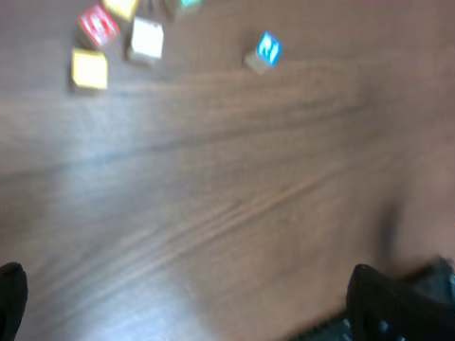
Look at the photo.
Operator: With respect to the TCP, which is closer, the yellow block at (89,61) or the blue block at (270,46)? Reply in plain English.
Robot: The yellow block is closer.
Operator: In order to align with the whitish block at (144,52), should the arm translate left or right? Reply in plain English.
Robot: From what I can see, left.
Operator: Homework: given the wrist camera view, must the robot's hand move up or down to point directly at the whitish block at (144,52)? Reply in plain English.
Robot: Head up to aim at the whitish block at (144,52).
Operator: how far ahead along the gripper direction is the whitish block at (144,52)
Reply in plain English.
Robot: 26.6 cm in the pointing direction.
